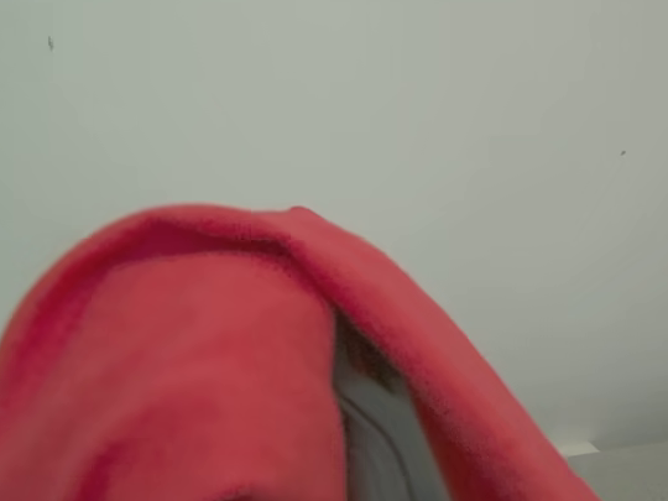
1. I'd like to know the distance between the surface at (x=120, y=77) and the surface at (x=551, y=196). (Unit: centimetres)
39.7 cm
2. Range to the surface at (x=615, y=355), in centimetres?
68.1 cm
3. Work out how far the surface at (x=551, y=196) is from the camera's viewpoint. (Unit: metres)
0.581 m
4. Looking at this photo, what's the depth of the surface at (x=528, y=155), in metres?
0.561 m
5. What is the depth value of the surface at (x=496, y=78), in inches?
20.7 in
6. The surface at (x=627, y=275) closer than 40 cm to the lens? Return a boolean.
false
